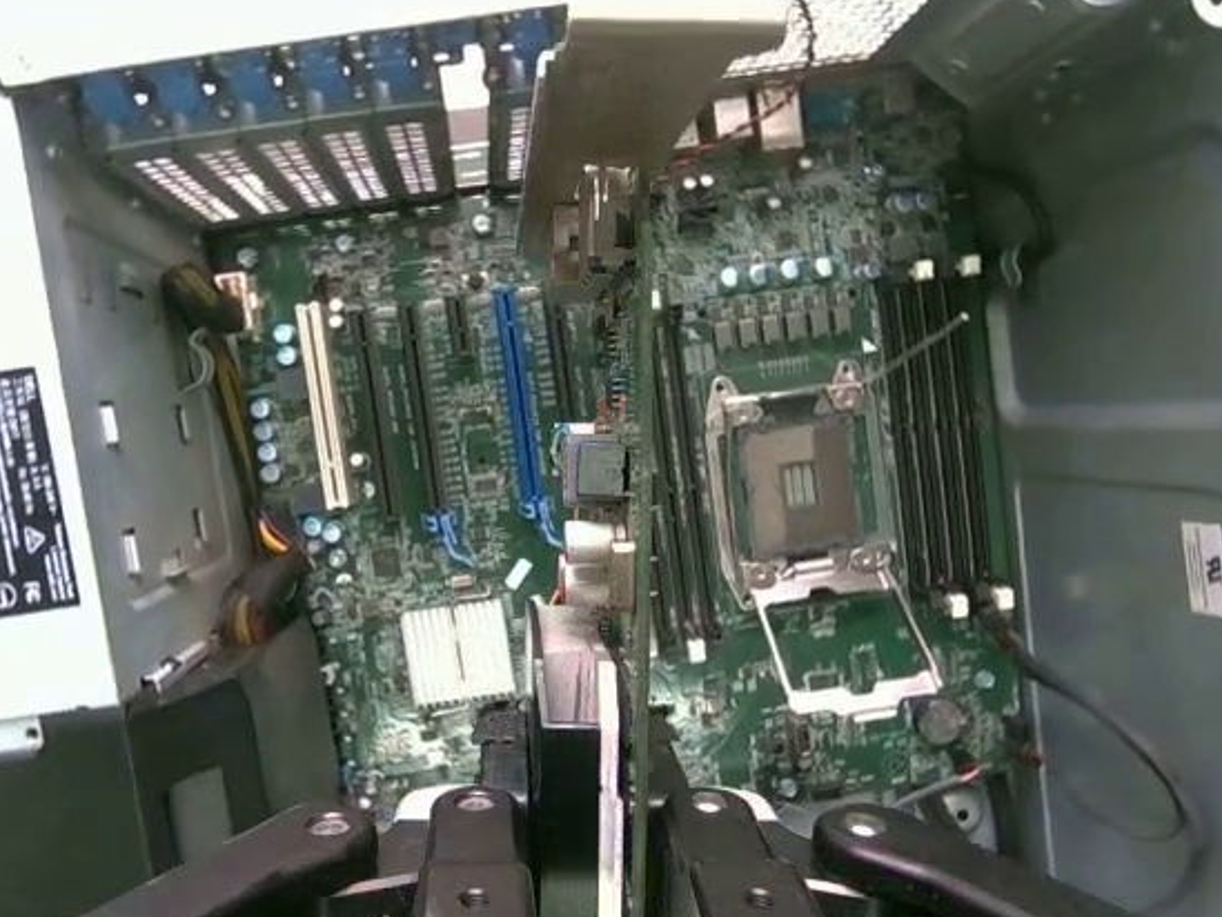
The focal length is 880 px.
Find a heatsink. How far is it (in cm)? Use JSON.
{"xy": [459, 646], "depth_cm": 37.8}
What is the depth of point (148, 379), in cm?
29.0
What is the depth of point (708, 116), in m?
0.351
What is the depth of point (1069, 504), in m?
0.347
